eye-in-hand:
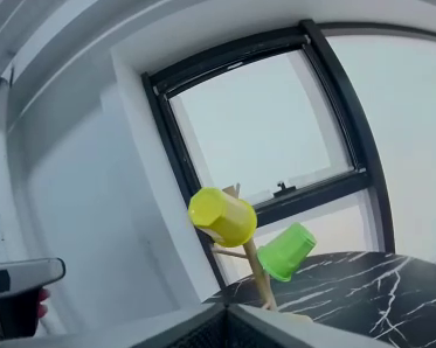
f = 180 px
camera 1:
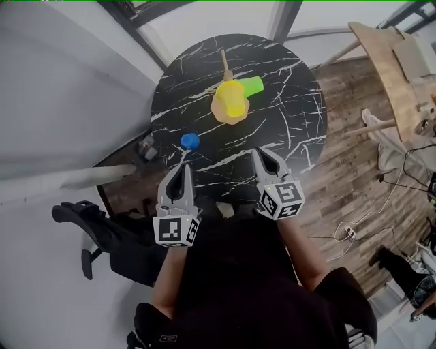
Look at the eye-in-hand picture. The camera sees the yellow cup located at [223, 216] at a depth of 181 millimeters.
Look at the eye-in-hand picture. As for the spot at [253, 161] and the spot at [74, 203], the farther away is the spot at [253, 161].
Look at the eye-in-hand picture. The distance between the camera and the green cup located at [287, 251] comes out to 226 millimeters.
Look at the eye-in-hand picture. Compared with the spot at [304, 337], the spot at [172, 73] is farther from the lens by 866 millimeters.
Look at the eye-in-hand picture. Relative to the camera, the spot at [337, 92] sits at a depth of 784 millimeters.
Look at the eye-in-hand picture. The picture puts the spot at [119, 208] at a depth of 584 millimeters.
